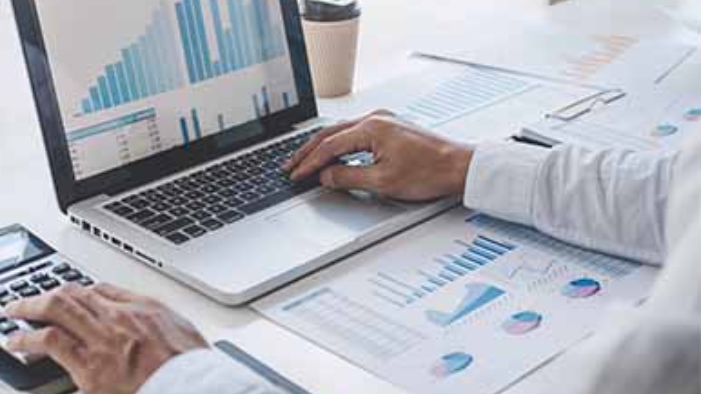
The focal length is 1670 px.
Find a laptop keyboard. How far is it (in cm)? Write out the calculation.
Position in the image: (217, 193)
Endpoints: (126, 218), (318, 129)
Size in the image = sqrt((318 - 126)^2 + (218 - 129)^2) = 212 px
Actual size ≈ 18.2 cm
Depth = focal length * actual size / size in the image = 1670 * 18.2 / 212 = 143.4 cm
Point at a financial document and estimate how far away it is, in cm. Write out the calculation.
Position in the image: (458, 304)
Endpoints: (255, 307), (651, 282)
Size in the image = sqrt((651 - 255)^2 + (307 - 282)^2) = 397 px
Actual size ≈ 30.6 cm
Depth = focal length * actual size / size in the image = 1670 * 30.6 / 397 = 128.7 cm
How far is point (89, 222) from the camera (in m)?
1.402
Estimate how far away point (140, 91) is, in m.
1.463
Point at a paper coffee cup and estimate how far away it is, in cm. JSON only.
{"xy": [331, 40], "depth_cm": 169.5}
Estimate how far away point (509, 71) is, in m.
1.764
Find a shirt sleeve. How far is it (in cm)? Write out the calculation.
Position in the image: (578, 195)
Endpoints: (469, 173), (665, 213)
Size in the image = sqrt((665 - 469)^2 + (213 - 173)^2) = 200 px
Actual size ≈ 16.5 cm
Depth = focal length * actual size / size in the image = 1670 * 16.5 / 200 = 137.8 cm
